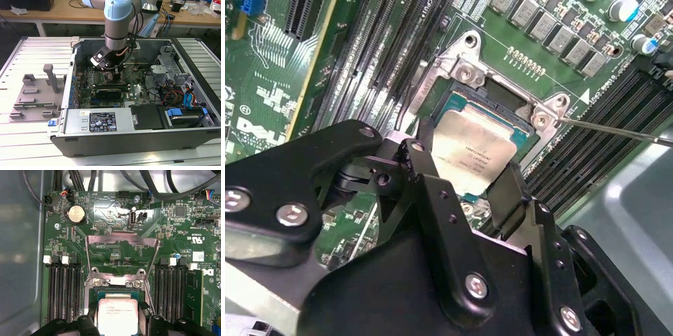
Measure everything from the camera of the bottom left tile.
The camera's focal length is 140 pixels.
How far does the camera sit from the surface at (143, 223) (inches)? 6.4 inches
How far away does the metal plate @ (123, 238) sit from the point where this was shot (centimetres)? 16.2 centimetres
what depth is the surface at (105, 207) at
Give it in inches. 6.5 inches
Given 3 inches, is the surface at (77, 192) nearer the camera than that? No
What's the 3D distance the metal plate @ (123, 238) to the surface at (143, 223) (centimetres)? 3.0 centimetres
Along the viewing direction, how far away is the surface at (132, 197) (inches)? 6.5 inches
